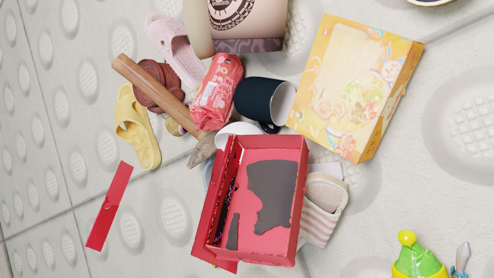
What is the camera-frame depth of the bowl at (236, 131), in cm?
72.4
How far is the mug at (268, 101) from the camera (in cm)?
68.8
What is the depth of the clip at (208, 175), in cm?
84.9
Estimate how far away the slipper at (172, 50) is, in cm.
80.5
